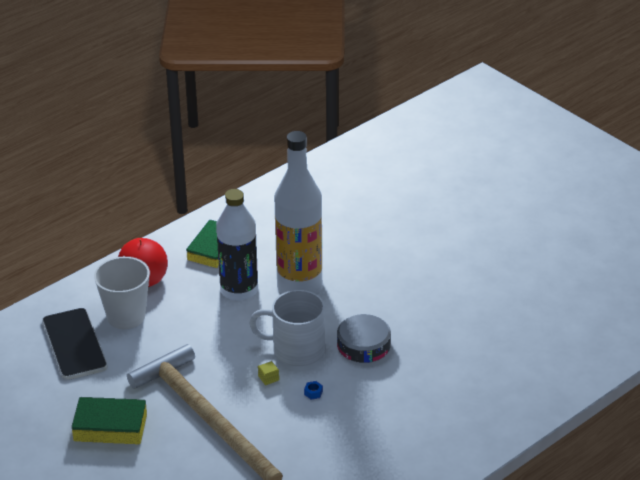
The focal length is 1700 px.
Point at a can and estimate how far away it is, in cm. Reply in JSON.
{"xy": [363, 338], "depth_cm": 266.4}
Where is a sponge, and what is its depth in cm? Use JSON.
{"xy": [109, 420], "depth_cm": 253.3}
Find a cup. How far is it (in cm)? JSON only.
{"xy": [123, 290], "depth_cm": 276.9}
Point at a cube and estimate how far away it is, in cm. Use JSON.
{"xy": [268, 373], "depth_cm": 262.0}
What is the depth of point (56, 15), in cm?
506.1
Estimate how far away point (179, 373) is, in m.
2.62
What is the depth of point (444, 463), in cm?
250.1
